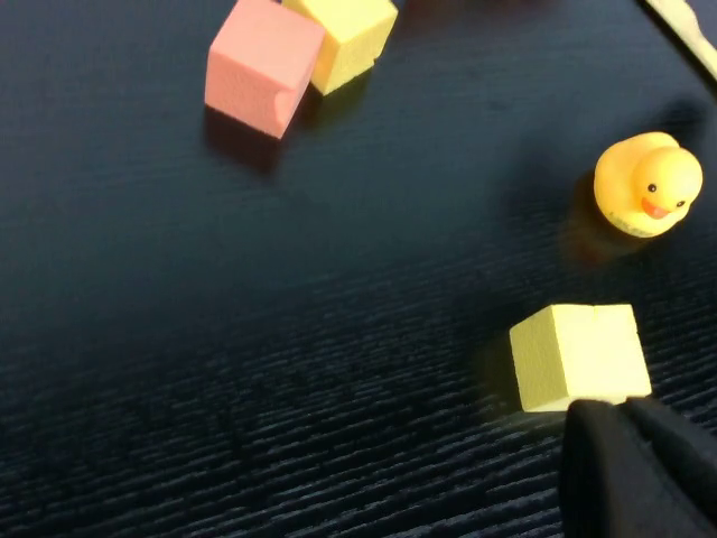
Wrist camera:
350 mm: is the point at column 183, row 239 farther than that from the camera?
no

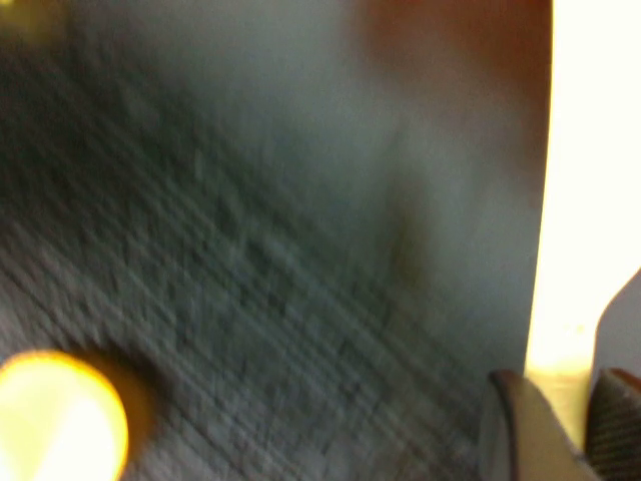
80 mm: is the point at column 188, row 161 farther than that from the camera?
yes

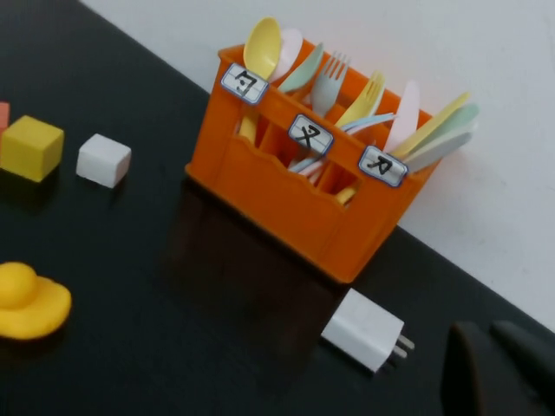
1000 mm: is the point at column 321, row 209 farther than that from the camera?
no

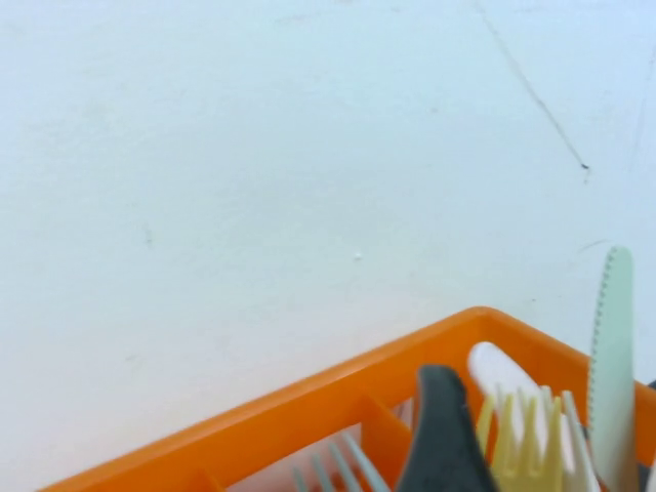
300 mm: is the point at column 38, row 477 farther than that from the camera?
no

